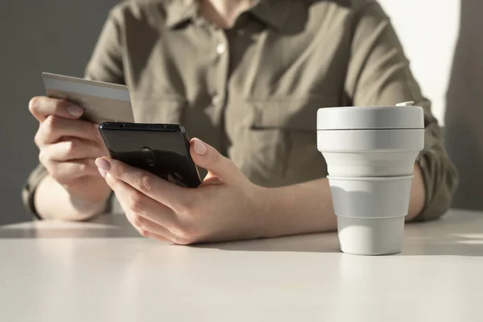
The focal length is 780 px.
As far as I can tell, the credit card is 0.804 meters from the camera.
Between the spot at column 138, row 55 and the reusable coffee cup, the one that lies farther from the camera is the spot at column 138, row 55.
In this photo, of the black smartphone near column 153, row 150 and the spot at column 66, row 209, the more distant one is the spot at column 66, row 209.
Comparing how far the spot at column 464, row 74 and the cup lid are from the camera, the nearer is the cup lid.
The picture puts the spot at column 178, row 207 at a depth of 0.720 meters.
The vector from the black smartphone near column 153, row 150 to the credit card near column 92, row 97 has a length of 0.155 meters.
